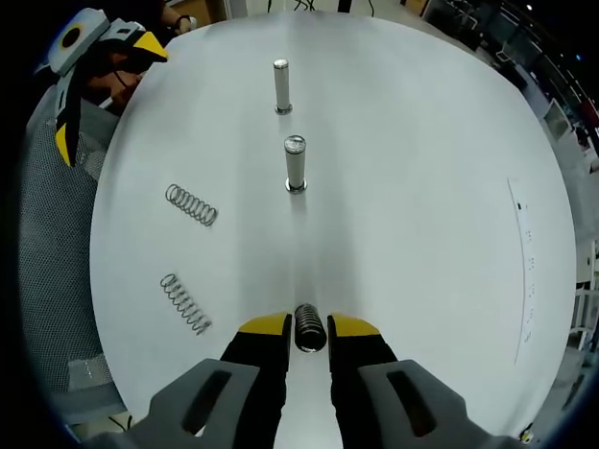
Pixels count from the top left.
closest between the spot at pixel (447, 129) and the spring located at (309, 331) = the spring located at (309, 331)
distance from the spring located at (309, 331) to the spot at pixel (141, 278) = 15.9 centimetres
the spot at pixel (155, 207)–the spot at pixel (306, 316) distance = 16.4 centimetres
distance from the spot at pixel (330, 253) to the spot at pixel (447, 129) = 21.6 centimetres
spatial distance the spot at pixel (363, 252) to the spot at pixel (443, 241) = 8.3 centimetres
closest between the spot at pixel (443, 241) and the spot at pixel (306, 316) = the spot at pixel (306, 316)
